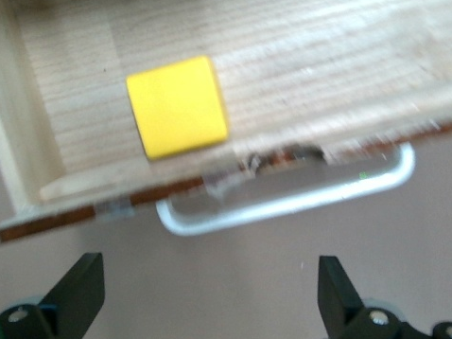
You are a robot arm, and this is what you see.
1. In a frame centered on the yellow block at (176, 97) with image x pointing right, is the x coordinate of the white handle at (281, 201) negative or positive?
positive
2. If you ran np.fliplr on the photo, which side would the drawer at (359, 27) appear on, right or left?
left
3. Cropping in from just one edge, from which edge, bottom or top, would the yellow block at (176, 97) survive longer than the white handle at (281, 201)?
bottom
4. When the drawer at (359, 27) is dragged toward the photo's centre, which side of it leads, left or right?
left
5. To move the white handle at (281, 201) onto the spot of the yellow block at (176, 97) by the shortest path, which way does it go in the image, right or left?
left
